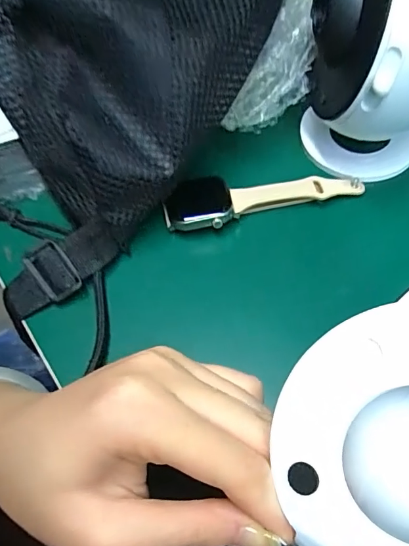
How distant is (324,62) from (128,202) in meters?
0.143

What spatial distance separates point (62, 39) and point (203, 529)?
240 mm

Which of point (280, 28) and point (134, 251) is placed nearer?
point (134, 251)

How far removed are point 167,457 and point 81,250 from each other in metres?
0.185

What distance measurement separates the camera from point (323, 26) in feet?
0.940

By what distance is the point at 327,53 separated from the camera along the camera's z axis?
0.287 metres

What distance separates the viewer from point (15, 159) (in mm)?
314

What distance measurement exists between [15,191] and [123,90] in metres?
0.105

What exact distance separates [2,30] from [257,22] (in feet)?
0.449

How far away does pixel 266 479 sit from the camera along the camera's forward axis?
4.27 inches

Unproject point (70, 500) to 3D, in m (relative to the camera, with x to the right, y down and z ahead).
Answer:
(-0.037, 0.065, 0.115)

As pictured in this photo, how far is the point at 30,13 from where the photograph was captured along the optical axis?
0.852 feet

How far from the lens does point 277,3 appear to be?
1.046ft

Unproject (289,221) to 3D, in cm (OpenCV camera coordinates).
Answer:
(6.2, -2.8, 30.2)

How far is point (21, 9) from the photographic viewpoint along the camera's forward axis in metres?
0.260

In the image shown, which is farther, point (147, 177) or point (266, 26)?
point (266, 26)

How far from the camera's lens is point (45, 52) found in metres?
0.263

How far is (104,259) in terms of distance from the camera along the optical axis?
0.283m

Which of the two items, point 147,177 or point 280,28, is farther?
point 280,28

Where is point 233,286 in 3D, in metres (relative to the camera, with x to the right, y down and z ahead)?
(0.024, 0.016, 0.307)
